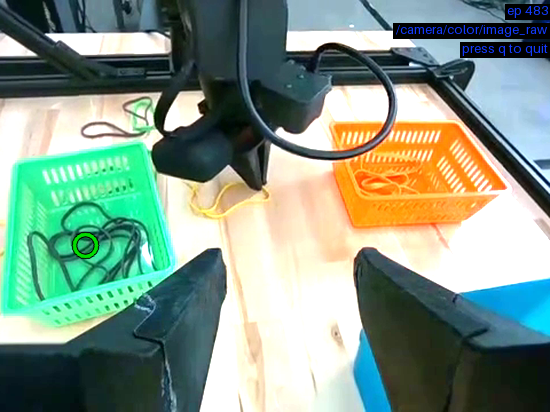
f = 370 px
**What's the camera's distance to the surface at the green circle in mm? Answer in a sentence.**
Looking through the camera, the surface at the green circle is about 333 mm away.

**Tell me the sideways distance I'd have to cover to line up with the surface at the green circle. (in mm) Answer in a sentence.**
The horizontal offset in the image from the tool tip to the surface at the green circle is 168 mm to the left.

